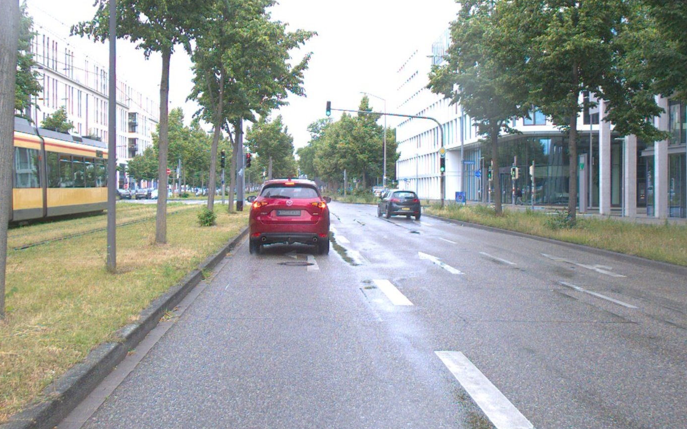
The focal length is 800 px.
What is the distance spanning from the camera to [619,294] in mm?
12155

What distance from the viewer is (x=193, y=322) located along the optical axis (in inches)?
357

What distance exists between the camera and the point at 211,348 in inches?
304

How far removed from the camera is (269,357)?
7235 mm

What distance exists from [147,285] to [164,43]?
5.50 meters

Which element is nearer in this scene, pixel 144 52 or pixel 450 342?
pixel 450 342

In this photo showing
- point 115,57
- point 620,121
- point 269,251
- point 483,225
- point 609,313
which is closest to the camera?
point 609,313

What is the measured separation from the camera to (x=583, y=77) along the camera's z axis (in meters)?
29.9

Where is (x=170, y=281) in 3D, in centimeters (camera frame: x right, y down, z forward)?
(-241, 89, 1114)

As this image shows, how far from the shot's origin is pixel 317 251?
19.0 metres

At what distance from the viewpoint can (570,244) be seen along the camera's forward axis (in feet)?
73.8

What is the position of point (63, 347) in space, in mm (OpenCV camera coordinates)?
(-2310, 1049, 6582)

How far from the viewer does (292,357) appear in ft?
23.8

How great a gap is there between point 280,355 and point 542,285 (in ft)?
22.8

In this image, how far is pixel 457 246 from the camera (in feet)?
68.5

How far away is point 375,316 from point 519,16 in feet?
64.7

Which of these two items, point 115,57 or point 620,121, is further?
point 620,121

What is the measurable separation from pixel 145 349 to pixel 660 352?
15.8 feet

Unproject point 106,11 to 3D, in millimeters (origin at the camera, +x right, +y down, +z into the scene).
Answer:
(-4348, -3552, 14495)

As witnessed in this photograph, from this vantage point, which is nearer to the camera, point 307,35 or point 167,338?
point 167,338

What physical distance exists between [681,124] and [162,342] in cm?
4837

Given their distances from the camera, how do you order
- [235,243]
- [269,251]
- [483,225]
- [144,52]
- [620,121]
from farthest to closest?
[483,225] → [620,121] → [235,243] → [269,251] → [144,52]

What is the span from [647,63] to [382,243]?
25.8 feet
